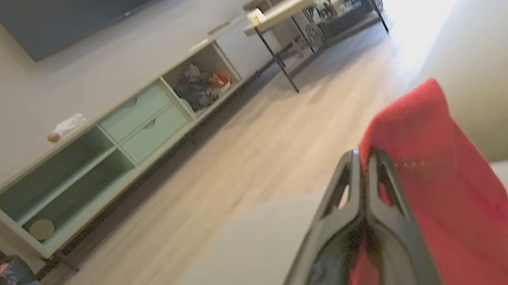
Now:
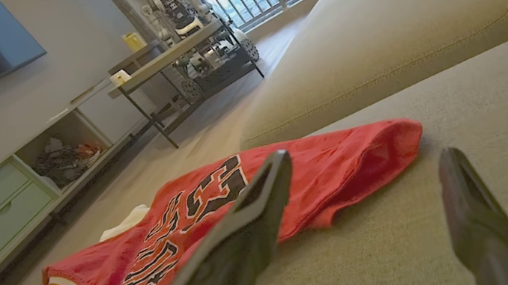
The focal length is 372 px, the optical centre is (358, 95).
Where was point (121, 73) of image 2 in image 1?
[256, 12]
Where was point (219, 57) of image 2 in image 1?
[344, 4]
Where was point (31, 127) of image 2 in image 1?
[176, 51]
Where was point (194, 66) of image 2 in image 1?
[318, 9]
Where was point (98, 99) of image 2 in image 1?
[234, 34]
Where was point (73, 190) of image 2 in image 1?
[205, 116]
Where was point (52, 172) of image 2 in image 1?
[189, 96]
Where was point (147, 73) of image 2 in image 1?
[282, 16]
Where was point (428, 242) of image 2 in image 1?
out of view
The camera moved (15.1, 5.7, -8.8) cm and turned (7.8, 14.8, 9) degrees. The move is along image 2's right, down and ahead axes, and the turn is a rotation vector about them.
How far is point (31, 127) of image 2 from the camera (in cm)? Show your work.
In image 1: (176, 51)
Lens distortion: too large to triangulate
Depth ≈ 202.0 cm
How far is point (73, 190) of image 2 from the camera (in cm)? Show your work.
In image 1: (205, 116)
Lens distortion: too large to triangulate
Depth ≈ 185.9 cm
